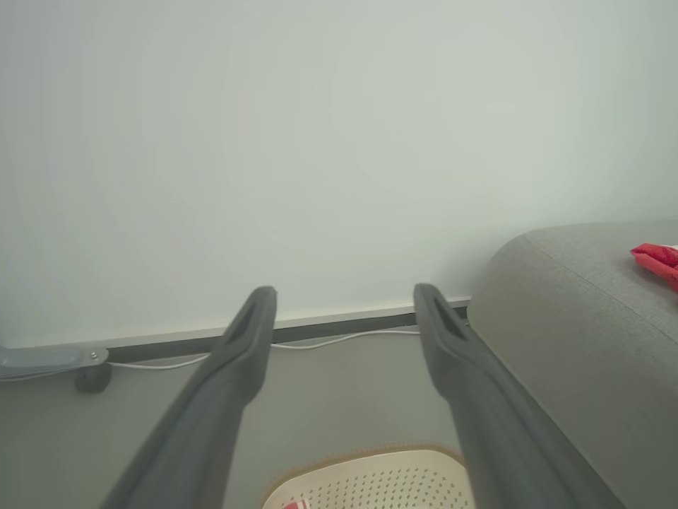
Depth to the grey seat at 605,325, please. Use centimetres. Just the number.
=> 46.5
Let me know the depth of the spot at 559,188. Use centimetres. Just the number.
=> 78.6
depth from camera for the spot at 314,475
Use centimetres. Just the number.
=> 42.2
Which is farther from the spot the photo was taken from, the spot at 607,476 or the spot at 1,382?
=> spot at 1,382
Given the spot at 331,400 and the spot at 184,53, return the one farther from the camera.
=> spot at 331,400
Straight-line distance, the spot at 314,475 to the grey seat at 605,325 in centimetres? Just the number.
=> 45.3
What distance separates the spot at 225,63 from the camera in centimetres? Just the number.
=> 50.3
